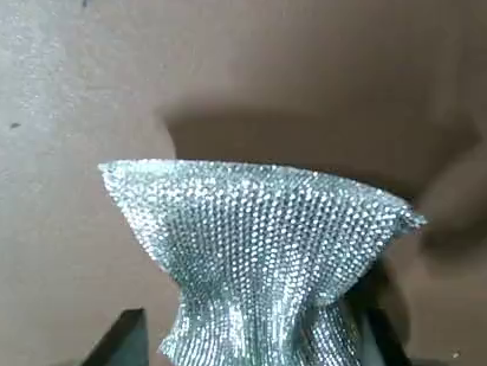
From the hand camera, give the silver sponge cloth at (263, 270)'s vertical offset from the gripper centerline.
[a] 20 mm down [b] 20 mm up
b
